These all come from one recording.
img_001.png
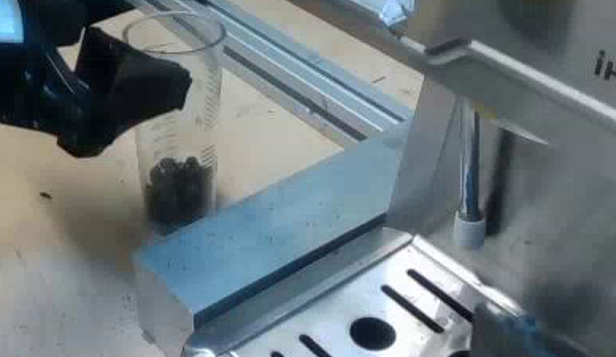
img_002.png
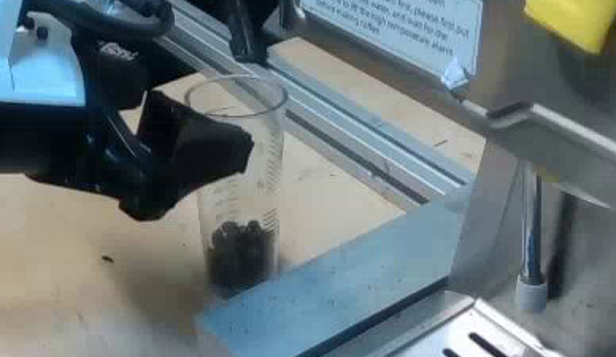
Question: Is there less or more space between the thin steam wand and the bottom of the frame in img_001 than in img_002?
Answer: more

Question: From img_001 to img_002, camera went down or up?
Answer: up

